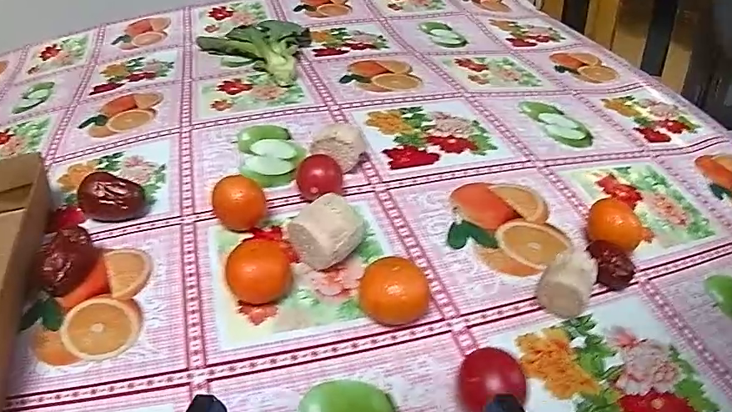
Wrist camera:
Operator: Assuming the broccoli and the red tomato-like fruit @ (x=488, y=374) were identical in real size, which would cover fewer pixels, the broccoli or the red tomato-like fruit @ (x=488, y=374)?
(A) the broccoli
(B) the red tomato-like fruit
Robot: A
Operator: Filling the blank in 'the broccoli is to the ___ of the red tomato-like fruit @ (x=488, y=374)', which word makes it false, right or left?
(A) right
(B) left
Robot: A
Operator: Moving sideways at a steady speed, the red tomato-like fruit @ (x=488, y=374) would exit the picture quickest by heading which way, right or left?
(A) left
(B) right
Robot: B
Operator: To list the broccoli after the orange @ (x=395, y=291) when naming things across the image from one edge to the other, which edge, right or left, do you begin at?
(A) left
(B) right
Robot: B
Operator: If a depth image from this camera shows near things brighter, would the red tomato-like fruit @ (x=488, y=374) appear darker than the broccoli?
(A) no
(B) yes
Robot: A
